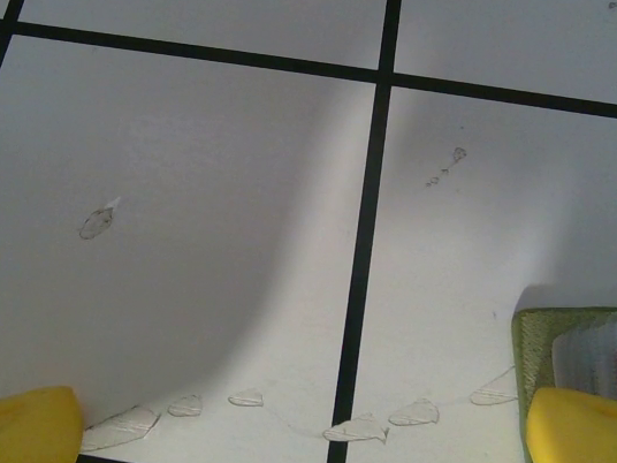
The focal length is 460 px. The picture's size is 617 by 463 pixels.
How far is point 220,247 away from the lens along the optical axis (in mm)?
105

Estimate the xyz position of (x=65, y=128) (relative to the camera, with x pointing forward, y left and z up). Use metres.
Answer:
(0.111, 0.060, 0.026)

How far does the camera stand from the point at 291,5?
122mm

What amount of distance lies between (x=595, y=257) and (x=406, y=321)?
0.047 m

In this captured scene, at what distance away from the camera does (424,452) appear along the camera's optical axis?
94 mm

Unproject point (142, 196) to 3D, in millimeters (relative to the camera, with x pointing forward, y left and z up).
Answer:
(107, 40, 8)

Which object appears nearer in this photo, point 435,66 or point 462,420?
point 462,420

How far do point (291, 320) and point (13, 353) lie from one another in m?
0.062

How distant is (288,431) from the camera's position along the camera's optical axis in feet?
0.311

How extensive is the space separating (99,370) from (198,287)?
28mm

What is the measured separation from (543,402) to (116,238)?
98 millimetres

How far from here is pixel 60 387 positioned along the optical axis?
85 mm

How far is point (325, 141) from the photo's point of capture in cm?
11.2

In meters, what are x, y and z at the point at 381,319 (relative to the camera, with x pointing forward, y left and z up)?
(0.101, -0.016, -0.020)

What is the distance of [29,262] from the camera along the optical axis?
102mm

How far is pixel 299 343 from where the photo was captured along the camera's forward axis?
99 mm

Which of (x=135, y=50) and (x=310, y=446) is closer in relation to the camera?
(x=310, y=446)

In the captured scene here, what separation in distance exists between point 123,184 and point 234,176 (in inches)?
1.04

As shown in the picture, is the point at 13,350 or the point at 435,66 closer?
the point at 13,350

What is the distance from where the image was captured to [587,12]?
124 mm

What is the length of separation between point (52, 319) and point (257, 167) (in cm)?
5.8
